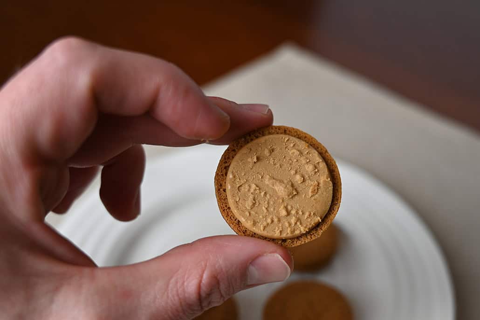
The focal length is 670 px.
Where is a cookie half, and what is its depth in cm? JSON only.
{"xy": [277, 186], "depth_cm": 22.9}
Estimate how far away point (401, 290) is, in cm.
29.1
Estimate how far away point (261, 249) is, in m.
0.216
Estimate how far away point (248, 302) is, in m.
0.295
